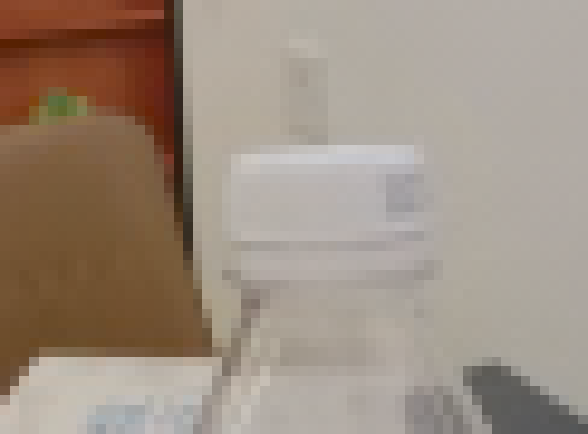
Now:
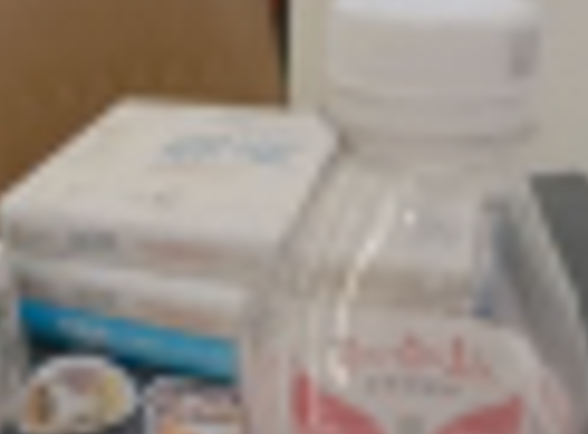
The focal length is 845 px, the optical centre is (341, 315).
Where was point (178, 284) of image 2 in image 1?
out of view
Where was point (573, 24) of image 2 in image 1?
[477, 214]
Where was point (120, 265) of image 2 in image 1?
out of view
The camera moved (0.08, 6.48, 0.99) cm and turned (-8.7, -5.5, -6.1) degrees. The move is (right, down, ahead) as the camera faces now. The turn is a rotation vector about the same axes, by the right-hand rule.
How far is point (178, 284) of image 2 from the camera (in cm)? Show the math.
In image 1: out of view, so can't triangulate
Estimated depth ≈ 38.4 cm
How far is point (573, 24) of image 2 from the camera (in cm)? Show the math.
In image 1: (477, 214)
Lens distortion: too large to triangulate
Estimated depth ≈ 61.2 cm
